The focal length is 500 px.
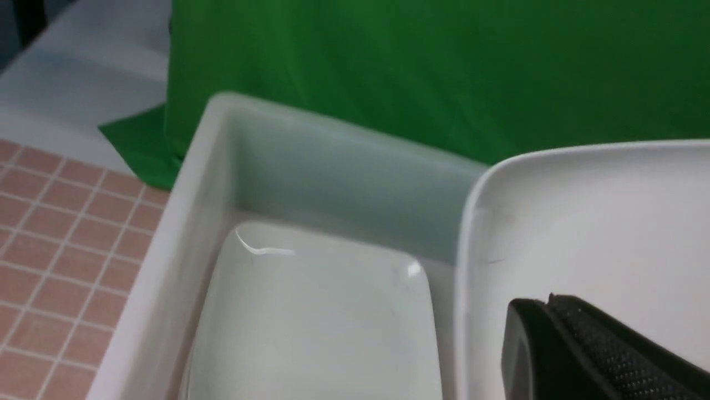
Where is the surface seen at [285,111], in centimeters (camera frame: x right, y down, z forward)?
(-8.0, -10.5, 56.0)

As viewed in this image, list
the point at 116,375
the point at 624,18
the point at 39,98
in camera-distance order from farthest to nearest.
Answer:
the point at 39,98
the point at 624,18
the point at 116,375

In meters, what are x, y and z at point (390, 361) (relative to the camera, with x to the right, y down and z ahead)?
(0.035, 0.159, 0.514)

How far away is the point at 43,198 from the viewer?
564mm

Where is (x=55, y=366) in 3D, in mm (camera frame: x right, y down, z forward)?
(-274, 146, 458)

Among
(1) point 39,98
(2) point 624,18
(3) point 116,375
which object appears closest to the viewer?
(3) point 116,375

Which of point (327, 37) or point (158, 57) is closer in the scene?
point (327, 37)

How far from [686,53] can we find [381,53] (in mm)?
293

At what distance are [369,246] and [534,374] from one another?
50.2cm

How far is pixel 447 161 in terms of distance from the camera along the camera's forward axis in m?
0.58

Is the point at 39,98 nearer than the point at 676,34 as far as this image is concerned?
No

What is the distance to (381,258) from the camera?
1.918 feet

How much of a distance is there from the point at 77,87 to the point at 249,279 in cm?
39.9

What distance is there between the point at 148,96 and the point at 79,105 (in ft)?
0.30

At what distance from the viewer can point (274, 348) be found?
0.49 m

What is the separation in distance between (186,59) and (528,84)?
374 mm

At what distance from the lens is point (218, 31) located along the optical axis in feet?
1.76

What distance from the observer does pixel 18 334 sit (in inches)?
18.34

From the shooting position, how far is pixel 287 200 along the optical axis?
629 millimetres

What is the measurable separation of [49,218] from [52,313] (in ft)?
0.39

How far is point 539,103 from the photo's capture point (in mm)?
539

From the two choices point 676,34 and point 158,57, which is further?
point 158,57

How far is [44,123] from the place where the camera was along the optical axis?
63.8cm
